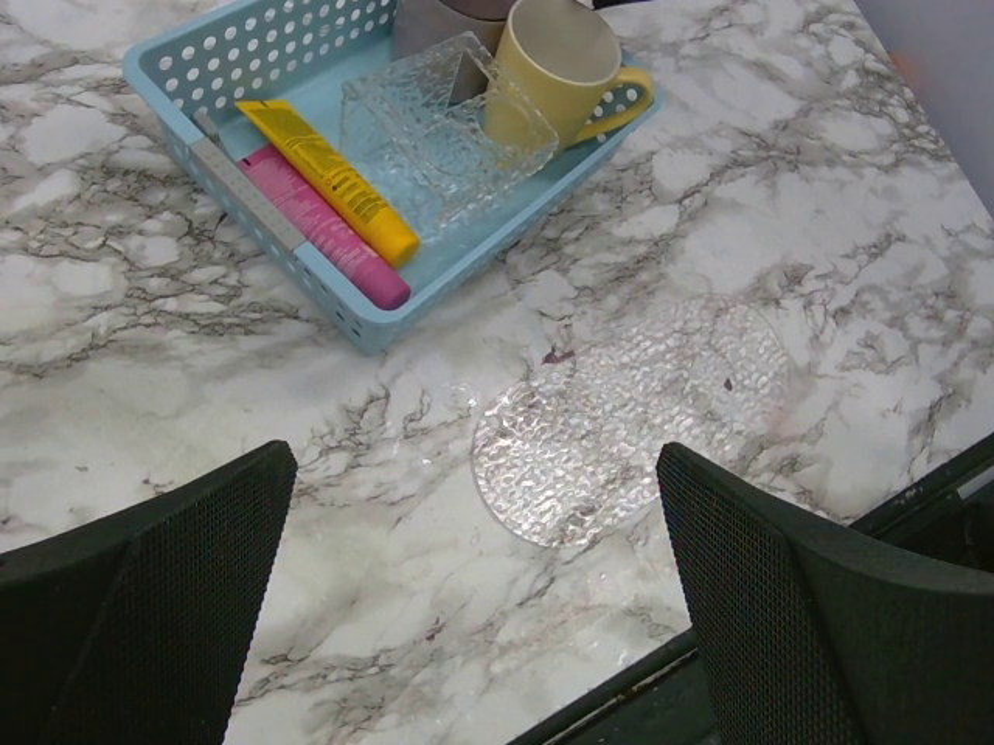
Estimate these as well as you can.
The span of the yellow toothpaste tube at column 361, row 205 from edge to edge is 1.1 in.
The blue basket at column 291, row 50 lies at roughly 16.3 in from the camera.
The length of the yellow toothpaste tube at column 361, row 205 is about 6.0 in.
